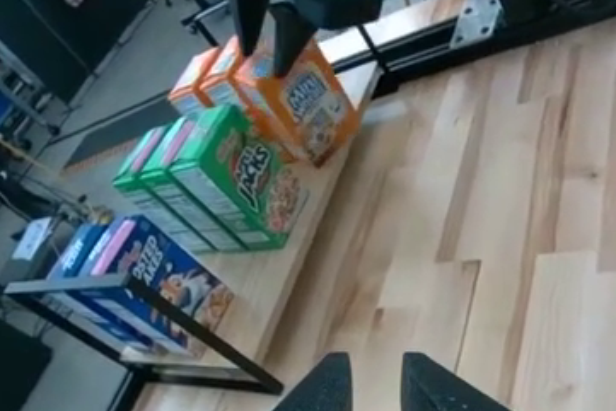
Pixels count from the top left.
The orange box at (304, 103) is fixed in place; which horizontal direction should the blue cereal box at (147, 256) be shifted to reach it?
right

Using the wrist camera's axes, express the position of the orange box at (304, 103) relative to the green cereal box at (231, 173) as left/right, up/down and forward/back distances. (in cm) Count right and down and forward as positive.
(+6.1, -8.2, +6.6)

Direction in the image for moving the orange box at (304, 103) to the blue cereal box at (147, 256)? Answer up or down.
down

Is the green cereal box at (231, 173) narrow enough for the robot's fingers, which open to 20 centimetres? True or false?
True.

